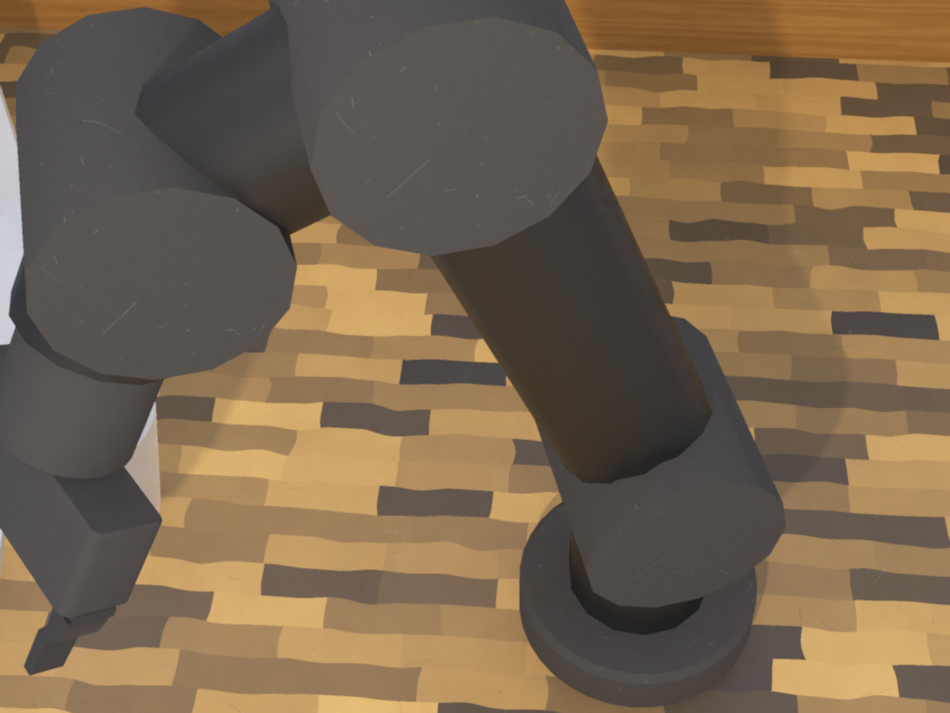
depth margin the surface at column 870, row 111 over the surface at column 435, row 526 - 252 mm
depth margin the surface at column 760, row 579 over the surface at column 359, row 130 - 403 mm
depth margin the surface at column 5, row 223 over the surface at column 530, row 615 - 253 mm
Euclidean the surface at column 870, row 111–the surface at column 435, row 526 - 516 mm
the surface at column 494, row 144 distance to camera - 520 mm
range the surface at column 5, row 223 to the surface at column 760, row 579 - 603 mm
